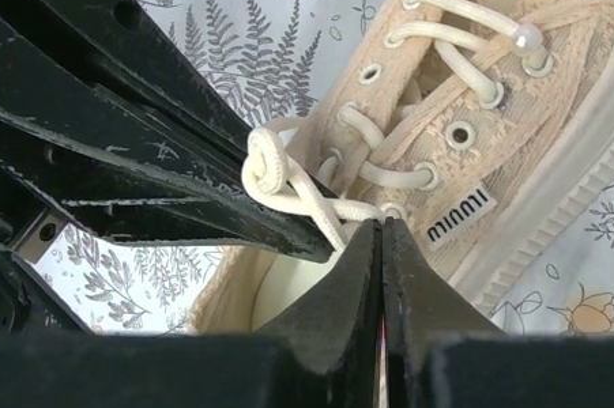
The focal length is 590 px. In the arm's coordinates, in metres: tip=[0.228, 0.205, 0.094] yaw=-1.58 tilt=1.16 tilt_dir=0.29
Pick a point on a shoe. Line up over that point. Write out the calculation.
Shoe: at (498, 98)
Spot straight below the gripper: (446, 238)
Gap right in the picture ≈ 0.020 m
Gap up in the picture ≈ 0.039 m
Picture right, in the arm's axes = (cos(yaw), sin(yaw)) = (cos(-1.58), sin(-1.58)) = (-0.009, -1.000)
Picture up, in the arm's axes = (-sin(yaw), cos(yaw)) = (1.000, -0.009)
Move = gap right × picture right + gap up × picture up = 0.020 × (-0.009, -1.000) + 0.039 × (1.000, -0.009) = (0.039, -0.020) m
Target = tip + move = (0.228, 0.205) + (0.039, -0.020) = (0.267, 0.185) m
Distance to move = √(0.039² + (-0.020)²) = 0.044 m
Already lined up (within 0.02 m)? 0.044 ≥ 0.02, so no
